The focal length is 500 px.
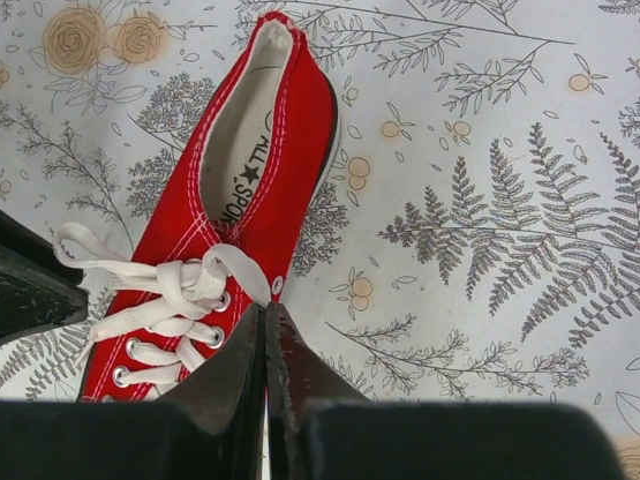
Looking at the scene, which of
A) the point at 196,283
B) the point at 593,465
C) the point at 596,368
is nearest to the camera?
the point at 593,465

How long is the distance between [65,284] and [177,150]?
0.318 ft

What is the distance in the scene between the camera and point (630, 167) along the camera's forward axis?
0.24 metres

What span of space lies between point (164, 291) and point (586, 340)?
19.2cm

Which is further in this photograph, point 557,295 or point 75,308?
point 557,295

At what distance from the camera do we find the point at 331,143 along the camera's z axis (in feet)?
0.83

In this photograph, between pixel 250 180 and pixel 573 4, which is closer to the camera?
pixel 250 180

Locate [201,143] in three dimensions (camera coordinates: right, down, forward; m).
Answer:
(-0.048, -0.039, 0.199)

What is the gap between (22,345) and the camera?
268 mm

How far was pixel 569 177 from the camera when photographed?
0.806ft

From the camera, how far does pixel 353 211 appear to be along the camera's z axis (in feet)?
0.83

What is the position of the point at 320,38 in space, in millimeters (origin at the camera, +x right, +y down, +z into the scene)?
(-1, -104, 260)

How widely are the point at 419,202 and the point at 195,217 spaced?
11.2 cm

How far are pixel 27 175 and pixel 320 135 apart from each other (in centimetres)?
17.8

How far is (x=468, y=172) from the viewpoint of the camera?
250 mm

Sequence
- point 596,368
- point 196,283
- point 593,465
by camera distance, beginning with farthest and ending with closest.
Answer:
1. point 596,368
2. point 196,283
3. point 593,465

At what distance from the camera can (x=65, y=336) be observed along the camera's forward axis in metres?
0.27

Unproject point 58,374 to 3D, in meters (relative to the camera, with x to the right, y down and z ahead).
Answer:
(-0.148, 0.076, 0.265)

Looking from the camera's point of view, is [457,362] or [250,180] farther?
[457,362]

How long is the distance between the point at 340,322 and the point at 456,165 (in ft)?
0.31

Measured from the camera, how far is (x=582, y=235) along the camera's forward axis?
9.61 inches

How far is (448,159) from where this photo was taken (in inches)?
9.89

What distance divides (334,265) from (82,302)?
121 mm
